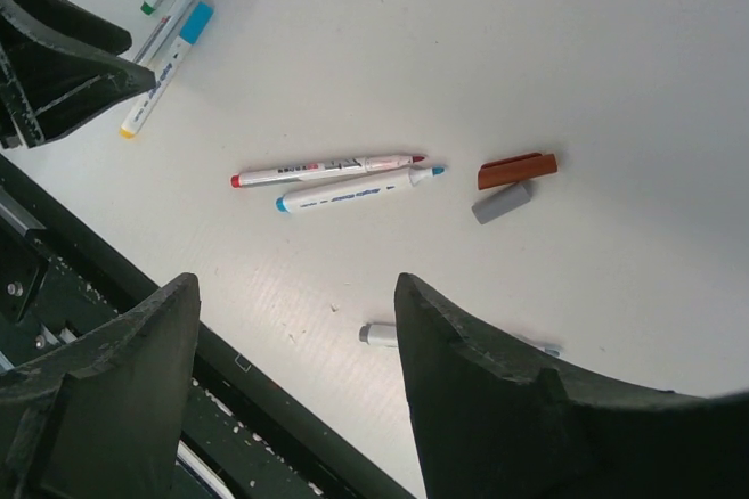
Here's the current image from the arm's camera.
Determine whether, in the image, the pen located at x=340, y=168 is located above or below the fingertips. Above
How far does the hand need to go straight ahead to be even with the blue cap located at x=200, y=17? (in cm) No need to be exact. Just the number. 27
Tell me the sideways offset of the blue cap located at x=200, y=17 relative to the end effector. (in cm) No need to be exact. 7 left
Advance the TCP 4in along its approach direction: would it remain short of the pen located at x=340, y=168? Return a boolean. True
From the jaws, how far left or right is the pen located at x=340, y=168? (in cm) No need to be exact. 3 right
